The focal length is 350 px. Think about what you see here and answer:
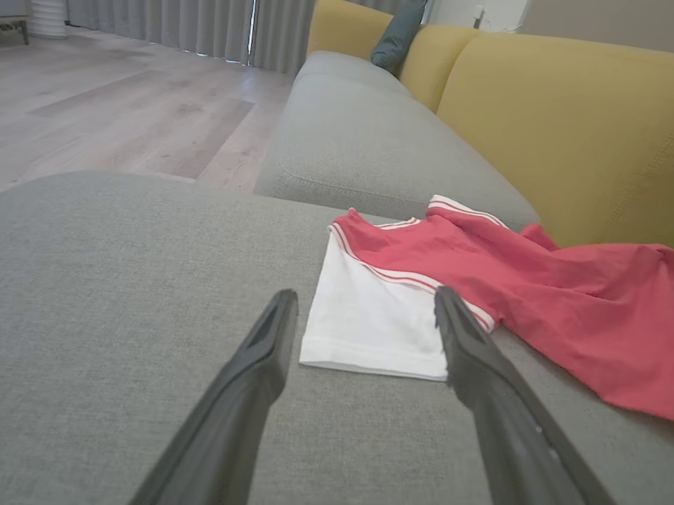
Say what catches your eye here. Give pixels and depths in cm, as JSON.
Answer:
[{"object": "yellow backrest", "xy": [606, 132], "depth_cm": 60.2}, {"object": "white sleeve", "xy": [370, 325], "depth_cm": 23.7}]

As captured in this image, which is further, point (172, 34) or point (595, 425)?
point (172, 34)

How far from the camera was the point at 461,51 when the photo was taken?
139.8 cm

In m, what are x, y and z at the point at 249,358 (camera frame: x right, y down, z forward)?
(-0.020, 0.024, 0.079)

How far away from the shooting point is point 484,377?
70 mm

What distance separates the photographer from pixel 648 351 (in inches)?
10.42

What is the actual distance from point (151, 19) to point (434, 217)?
12.432 feet

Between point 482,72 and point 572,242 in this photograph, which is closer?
point 572,242

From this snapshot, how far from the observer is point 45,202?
0.324 m

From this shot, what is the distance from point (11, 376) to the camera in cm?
17.8

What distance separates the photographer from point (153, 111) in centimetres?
169.3

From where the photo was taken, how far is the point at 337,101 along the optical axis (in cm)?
98.9

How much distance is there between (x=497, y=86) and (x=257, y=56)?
2926mm

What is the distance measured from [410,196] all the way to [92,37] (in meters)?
3.480

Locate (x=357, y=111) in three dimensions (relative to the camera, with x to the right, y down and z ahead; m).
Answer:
(0.054, -0.369, 0.921)

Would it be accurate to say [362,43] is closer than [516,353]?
No

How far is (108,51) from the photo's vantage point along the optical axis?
2575 millimetres

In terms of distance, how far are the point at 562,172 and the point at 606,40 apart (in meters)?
0.705
